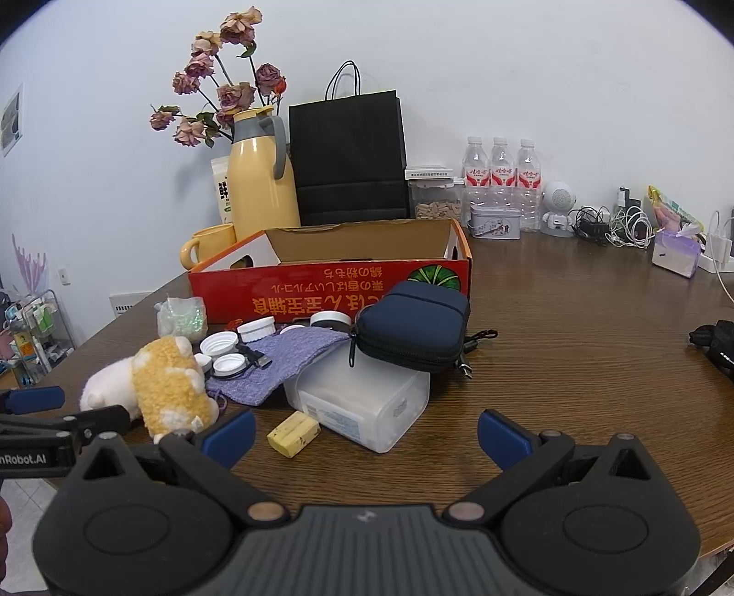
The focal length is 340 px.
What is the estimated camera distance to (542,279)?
451 mm

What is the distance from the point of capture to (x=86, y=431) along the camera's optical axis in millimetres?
133

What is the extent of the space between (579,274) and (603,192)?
1.398ft

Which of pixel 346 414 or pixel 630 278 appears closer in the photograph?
pixel 346 414

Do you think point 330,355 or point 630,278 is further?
point 630,278

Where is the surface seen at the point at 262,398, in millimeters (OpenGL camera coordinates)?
(-77, -50, -242)

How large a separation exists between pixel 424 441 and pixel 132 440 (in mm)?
233

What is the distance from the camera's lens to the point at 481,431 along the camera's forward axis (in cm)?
13.1

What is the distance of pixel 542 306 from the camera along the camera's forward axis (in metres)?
0.376

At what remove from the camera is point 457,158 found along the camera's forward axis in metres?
0.718

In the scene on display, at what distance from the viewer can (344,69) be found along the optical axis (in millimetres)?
649

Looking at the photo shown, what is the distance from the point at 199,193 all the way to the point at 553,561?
1.090m

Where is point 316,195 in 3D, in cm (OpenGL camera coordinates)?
(-11.4, 30.6, -72.1)

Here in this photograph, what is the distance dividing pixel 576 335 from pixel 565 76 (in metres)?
0.714

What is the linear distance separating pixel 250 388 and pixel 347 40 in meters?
0.833

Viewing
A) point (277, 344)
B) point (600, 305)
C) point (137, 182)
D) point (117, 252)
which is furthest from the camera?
point (117, 252)

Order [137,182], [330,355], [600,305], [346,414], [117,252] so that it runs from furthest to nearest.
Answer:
[117,252] → [137,182] → [600,305] → [330,355] → [346,414]

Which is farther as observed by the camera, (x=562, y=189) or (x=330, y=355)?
(x=562, y=189)

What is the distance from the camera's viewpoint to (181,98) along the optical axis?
0.735 metres

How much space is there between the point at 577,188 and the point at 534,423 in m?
0.747

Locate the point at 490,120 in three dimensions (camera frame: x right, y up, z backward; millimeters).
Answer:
(290, 495, -655)

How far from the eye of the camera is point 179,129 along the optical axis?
0.564m

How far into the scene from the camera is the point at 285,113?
0.724m
